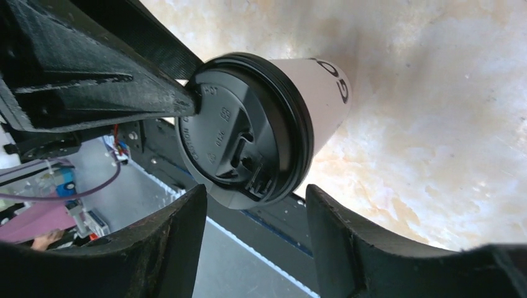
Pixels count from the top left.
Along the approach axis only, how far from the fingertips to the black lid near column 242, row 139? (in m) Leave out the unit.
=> 0.013
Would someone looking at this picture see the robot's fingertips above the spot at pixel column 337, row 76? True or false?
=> false
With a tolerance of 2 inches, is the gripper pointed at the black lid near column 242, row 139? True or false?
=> true
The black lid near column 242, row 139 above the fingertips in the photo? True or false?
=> true
